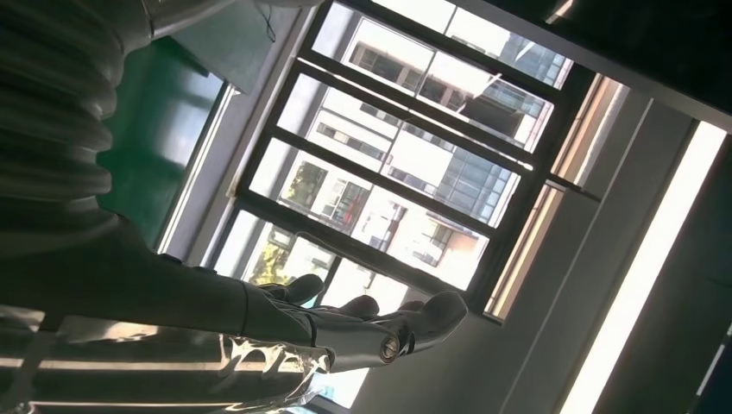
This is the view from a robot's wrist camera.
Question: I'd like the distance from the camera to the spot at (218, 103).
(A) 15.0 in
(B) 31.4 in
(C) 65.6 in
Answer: B

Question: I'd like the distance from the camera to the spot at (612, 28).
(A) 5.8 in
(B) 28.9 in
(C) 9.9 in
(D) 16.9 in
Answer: D

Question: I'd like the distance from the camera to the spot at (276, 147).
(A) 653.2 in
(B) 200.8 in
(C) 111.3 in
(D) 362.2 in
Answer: C

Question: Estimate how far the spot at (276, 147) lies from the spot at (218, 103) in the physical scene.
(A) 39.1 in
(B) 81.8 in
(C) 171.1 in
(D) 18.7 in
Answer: B

